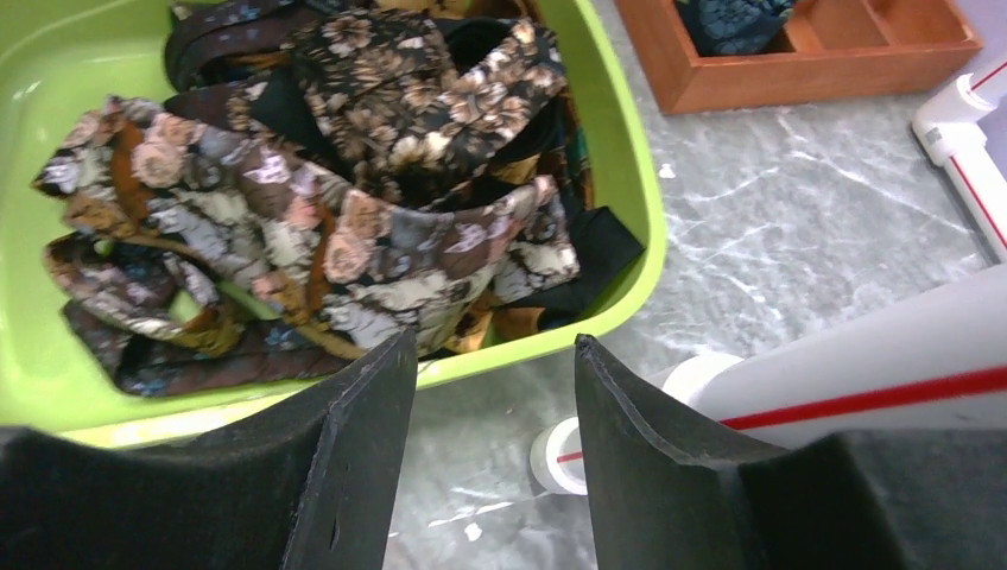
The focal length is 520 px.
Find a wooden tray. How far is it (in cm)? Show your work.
Position in the image: (857, 48)
Endpoints: (639, 57), (970, 57)
Size in the image = 970 - 639 = 331 px
Real size ≈ 26.5 cm
Depth = focal length * real size / size in the image = 520 * 26.5 / 331 = 41.6 cm
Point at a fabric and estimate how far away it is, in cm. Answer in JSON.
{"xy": [365, 267], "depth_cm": 19.9}
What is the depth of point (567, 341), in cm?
21.5
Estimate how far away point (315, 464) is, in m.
0.07
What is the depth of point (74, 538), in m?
0.04
